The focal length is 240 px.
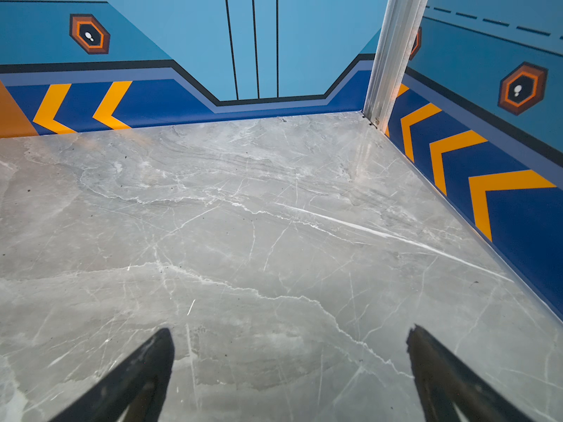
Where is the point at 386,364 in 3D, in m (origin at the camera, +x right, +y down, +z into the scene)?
(0.073, 0.100, 0.164)

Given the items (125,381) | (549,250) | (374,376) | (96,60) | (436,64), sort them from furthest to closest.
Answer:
(96,60) > (436,64) > (549,250) > (374,376) > (125,381)

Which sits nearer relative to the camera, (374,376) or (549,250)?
(374,376)

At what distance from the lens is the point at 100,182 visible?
0.29 m

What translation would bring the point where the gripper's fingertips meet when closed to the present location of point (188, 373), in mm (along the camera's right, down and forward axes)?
(-64, 53, 67)

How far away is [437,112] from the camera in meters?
0.34

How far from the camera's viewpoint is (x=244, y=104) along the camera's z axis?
430 mm

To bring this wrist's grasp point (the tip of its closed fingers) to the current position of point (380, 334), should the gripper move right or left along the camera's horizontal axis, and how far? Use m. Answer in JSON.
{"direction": "right", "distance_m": 0.072}

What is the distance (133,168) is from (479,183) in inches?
17.50

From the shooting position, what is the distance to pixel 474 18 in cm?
26.9

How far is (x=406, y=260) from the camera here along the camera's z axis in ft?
0.72

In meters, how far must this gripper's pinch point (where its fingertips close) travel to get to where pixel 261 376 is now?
0.09

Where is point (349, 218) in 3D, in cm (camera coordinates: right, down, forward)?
(7.5, 0.7, 25.3)

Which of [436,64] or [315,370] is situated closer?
[315,370]

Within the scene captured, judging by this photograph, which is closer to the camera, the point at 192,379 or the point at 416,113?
the point at 192,379

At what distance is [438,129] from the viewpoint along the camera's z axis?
34.1cm

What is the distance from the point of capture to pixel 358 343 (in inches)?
6.80

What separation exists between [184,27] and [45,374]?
0.39 metres

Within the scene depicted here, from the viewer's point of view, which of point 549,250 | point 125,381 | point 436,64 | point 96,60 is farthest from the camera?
point 96,60

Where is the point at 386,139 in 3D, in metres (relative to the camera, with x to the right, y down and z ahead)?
(0.166, -0.106, 0.364)

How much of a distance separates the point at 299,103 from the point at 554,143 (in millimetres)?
352

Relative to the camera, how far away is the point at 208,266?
0.709 ft

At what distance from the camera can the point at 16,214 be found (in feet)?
0.84

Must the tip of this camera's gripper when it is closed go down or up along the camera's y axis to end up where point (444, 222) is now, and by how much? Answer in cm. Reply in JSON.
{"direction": "up", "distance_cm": 3.7}

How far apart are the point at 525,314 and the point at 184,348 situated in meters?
0.27

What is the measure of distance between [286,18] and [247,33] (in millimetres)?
64

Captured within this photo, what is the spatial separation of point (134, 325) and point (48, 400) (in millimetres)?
53
